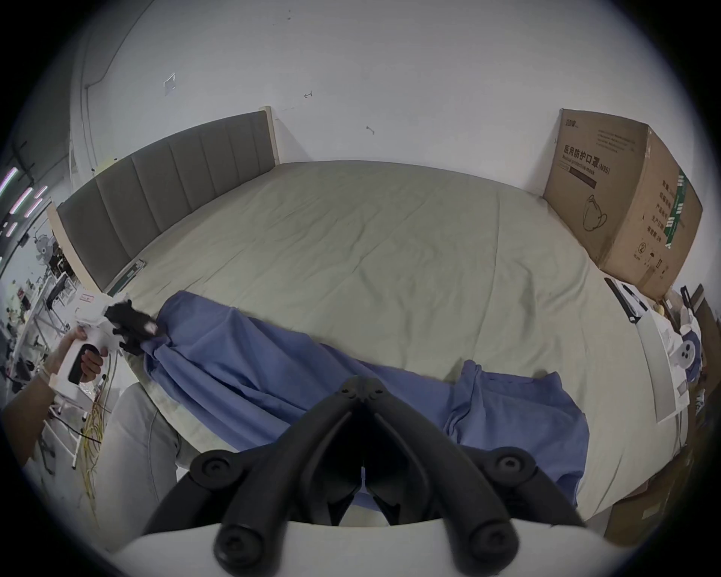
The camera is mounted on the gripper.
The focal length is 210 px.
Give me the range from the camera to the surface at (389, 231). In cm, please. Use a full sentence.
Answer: In camera coordinates, the surface at (389, 231) has a depth of 43.6 cm.
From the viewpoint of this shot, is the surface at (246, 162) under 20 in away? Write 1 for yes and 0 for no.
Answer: 0
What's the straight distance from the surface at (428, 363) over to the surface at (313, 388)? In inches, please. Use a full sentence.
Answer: Taking depth into account, the surface at (428, 363) and the surface at (313, 388) are 5.3 in apart.
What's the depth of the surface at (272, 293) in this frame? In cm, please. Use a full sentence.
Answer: The distance from the camera to the surface at (272, 293) is 32.2 cm.
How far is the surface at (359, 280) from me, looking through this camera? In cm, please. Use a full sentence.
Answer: The surface at (359, 280) sits 33.5 cm from the camera.
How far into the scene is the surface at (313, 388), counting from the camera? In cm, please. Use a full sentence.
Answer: From the viewpoint of this photo, the surface at (313, 388) is 21.2 cm away.
